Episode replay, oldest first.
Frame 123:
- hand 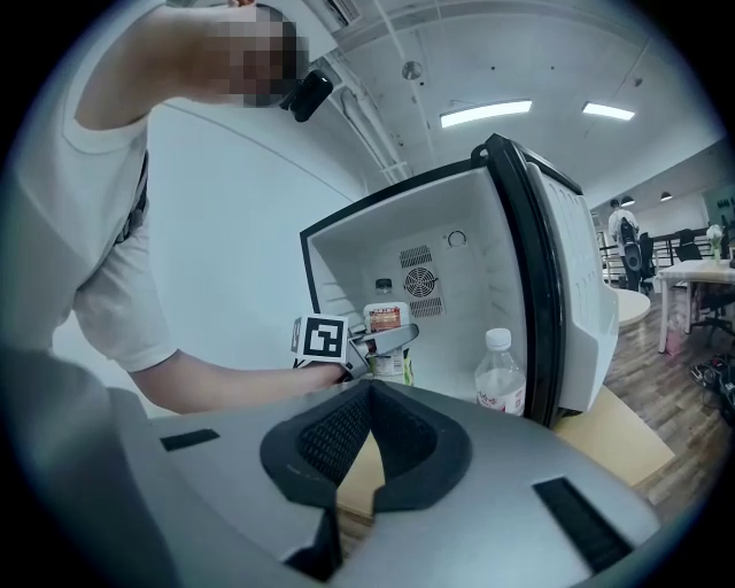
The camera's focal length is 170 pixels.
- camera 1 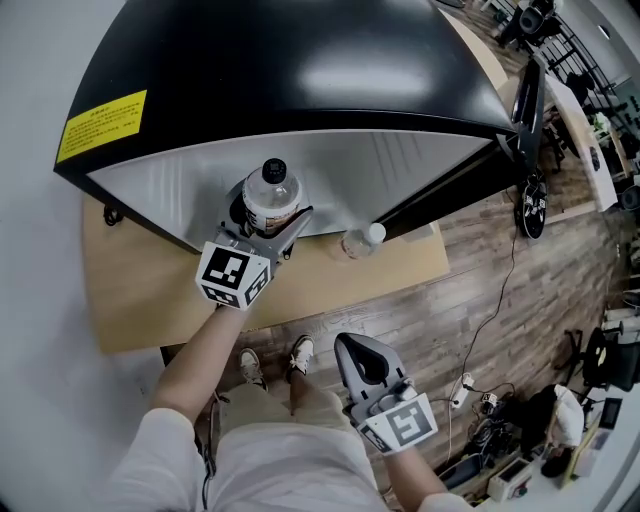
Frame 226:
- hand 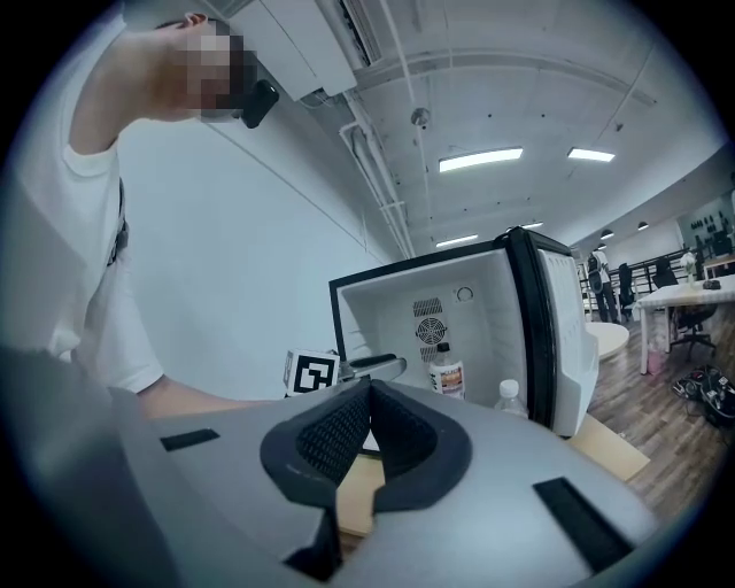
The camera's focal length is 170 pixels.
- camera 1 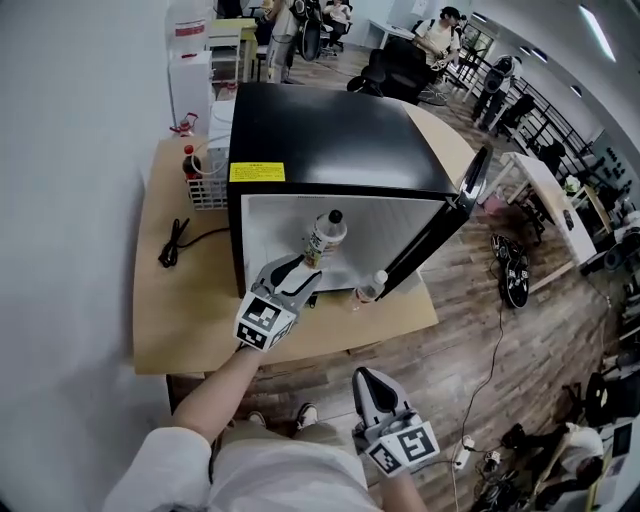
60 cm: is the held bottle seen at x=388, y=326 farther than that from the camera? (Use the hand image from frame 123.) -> no
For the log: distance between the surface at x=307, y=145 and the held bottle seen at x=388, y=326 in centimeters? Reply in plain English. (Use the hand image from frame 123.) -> Between the surface at x=307, y=145 and the held bottle seen at x=388, y=326, the distance is 179.2 cm.
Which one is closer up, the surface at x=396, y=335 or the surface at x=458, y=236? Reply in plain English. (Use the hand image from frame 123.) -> For the surface at x=396, y=335 versus the surface at x=458, y=236, closer to the camera is the surface at x=396, y=335.
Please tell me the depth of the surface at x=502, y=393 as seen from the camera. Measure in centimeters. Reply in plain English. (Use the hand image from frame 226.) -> The scene depth at the surface at x=502, y=393 is 22.0 cm.
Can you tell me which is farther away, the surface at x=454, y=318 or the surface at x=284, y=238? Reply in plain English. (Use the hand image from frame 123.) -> As for the surface at x=454, y=318 and the surface at x=284, y=238, the farther away is the surface at x=284, y=238.
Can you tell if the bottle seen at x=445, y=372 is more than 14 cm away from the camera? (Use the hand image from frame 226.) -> yes
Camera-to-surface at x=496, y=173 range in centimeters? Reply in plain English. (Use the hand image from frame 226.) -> The distance between the lens and the surface at x=496, y=173 is 276.9 cm.
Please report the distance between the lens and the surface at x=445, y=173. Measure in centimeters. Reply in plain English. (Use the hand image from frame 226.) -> The surface at x=445, y=173 appears at a camera distance of 287.8 cm.
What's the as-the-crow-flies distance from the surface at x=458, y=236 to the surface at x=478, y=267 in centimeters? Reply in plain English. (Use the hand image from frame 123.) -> Straight-line distance, the surface at x=458, y=236 to the surface at x=478, y=267: 9.4 cm.
